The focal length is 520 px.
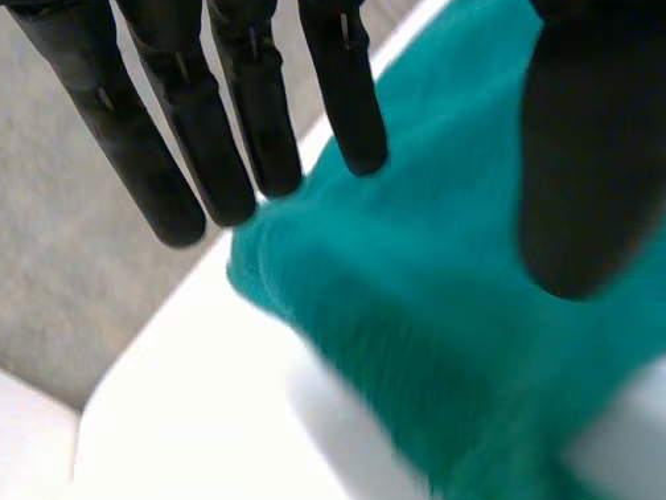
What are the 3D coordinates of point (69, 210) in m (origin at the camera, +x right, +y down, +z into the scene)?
(-0.263, -0.039, 0.515)

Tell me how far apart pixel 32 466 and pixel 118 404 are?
0.081 m

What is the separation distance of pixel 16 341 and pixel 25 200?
142 mm

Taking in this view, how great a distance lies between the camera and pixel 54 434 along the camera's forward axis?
0.473 m

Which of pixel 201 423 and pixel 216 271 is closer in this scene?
pixel 201 423

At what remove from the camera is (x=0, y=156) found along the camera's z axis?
48.4 cm

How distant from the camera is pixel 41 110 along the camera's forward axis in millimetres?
491

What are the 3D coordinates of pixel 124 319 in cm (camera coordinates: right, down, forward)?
(-22.3, 7.5, 55.1)

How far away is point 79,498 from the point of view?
1.274 feet

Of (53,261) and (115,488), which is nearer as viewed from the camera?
(115,488)

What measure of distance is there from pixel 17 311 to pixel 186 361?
222 mm

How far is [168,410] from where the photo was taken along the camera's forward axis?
1.225 feet

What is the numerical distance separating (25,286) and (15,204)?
0.265 ft

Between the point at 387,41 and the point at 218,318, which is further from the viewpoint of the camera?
the point at 387,41

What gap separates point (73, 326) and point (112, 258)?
8.0 centimetres

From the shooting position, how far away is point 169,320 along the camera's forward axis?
0.502m

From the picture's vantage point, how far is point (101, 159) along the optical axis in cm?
51.9

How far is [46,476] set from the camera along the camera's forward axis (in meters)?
0.424

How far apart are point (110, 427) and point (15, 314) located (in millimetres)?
168

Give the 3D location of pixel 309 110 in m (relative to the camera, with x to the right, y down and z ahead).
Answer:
(-0.027, -0.160, 0.603)

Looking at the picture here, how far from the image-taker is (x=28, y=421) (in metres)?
0.464
